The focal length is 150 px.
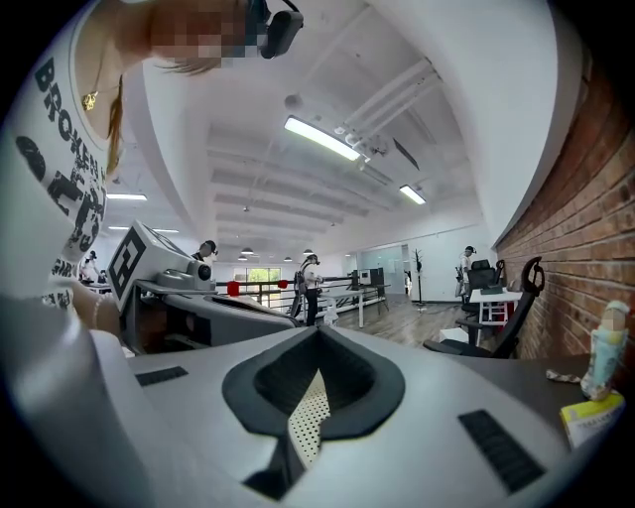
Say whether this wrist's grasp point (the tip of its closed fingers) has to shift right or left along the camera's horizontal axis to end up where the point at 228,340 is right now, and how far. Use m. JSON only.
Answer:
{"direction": "left", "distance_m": 0.058}

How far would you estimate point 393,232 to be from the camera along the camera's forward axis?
5.099 metres

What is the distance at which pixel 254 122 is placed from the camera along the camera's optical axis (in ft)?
5.984

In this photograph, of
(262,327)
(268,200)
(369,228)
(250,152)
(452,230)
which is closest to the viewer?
(262,327)

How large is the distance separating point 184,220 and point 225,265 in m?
3.820

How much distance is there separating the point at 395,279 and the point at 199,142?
6.306m

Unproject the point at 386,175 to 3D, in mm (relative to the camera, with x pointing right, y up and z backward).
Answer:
(1208, 1416, -2422)

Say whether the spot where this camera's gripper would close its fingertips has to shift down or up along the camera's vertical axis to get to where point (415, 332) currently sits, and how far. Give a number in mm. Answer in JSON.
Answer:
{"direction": "down", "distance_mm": 1361}

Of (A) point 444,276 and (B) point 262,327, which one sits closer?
(B) point 262,327

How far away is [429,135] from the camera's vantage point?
5.714ft

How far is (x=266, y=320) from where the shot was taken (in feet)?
0.325

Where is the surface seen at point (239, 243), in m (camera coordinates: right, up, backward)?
(-3.383, 0.393, -5.876)

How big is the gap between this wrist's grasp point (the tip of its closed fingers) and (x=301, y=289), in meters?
3.016

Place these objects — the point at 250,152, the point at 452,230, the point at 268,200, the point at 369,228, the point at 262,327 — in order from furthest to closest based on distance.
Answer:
1. the point at 369,228
2. the point at 268,200
3. the point at 452,230
4. the point at 250,152
5. the point at 262,327

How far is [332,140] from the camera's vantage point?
1.768 metres

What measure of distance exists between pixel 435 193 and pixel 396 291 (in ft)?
11.266

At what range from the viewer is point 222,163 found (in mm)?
2769

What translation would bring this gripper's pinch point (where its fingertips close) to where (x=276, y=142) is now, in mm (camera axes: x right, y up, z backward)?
(-789, 2074, -2217)

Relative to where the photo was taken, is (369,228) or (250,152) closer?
(250,152)

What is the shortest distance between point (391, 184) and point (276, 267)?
5104 mm

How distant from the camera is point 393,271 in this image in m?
5.085

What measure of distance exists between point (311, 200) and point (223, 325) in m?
4.820

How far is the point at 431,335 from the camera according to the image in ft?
6.376

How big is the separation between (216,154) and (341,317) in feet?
15.576

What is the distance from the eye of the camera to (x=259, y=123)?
1.856 m

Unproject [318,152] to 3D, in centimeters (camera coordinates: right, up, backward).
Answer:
(-1.9, 201.4, -267.5)

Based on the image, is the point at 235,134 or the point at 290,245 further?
the point at 290,245
